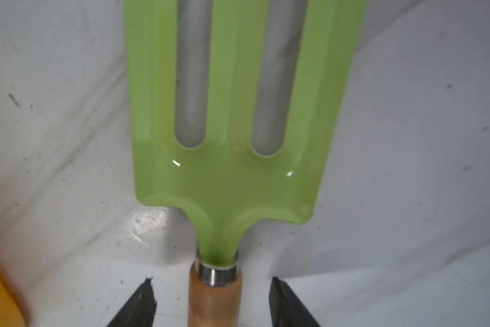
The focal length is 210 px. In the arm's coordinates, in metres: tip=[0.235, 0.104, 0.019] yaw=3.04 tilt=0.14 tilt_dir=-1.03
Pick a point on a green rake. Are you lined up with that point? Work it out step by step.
Green rake: at (223, 186)
Going straight down, the gripper lands at: (216, 293)
Error right in the picture ≈ 0.003 m
Error up in the picture ≈ 0.051 m
Picture right, in the arm's axes = (cos(yaw), sin(yaw)) = (cos(3.04), sin(3.04)) = (-0.995, 0.101)
Picture up, in the arm's axes = (-sin(yaw), cos(yaw)) = (-0.101, -0.995)
Move = error right × picture right + error up × picture up = 0.003 × (-0.995, 0.101) + 0.051 × (-0.101, -0.995) = (-0.008, -0.050) m
Target = tip + move = (0.235, 0.104) + (-0.008, -0.050) = (0.227, 0.054) m
Distance to move = √((-0.008)² + (-0.050)²) = 0.051 m
Lined up (within 0.02 m)? 0.051 ≥ 0.02, so no
